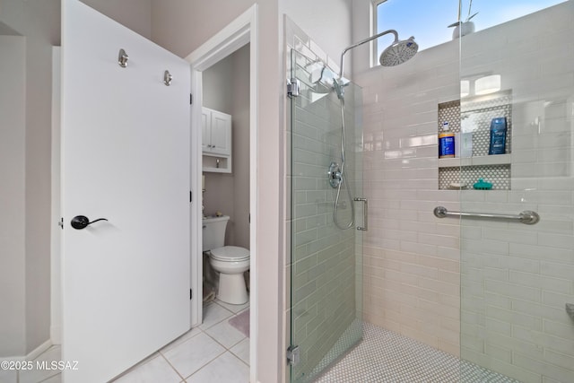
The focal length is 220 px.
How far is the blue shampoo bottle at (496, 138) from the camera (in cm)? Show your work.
Edge pixels: (499, 117), (496, 154)
Real size ≈ 21.4 cm
Apparent size = √((499 - 496)² + (154 - 117)²) = 37 px
Depth = focal length × real size / apparent size = 220 × 21.4 / 37 = 127.2 cm
